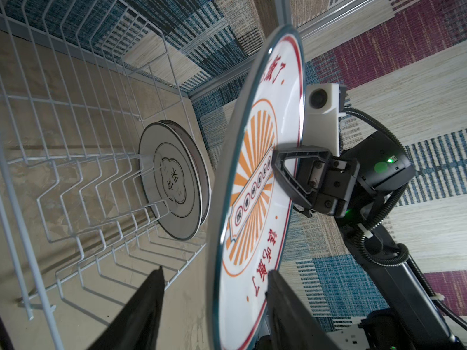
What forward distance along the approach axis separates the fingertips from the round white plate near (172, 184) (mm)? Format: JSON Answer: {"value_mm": 245}
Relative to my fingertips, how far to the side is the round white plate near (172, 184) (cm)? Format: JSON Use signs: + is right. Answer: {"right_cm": -8.1}
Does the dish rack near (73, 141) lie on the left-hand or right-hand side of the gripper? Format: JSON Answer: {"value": "left"}
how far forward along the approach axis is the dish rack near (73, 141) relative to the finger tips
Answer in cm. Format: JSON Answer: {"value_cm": 24.0}
